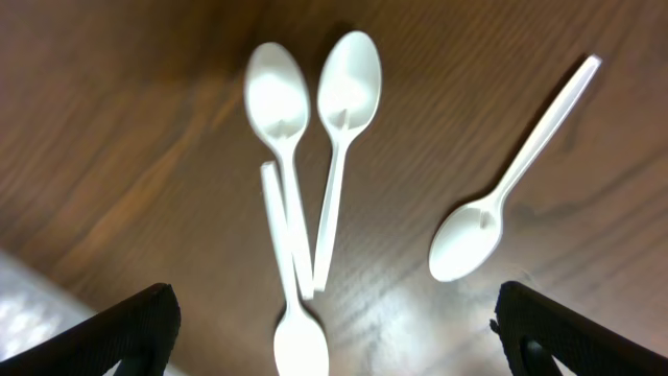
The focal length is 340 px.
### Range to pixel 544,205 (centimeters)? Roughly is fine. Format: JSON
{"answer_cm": 22}

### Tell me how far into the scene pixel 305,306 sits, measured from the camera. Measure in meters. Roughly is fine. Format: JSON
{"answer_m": 0.24}

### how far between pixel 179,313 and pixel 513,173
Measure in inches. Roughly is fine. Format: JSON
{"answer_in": 8}

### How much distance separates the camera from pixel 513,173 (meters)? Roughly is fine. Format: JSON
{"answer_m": 0.22}

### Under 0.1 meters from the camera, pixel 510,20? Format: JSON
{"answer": false}

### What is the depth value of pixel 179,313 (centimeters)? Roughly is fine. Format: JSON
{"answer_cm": 10}

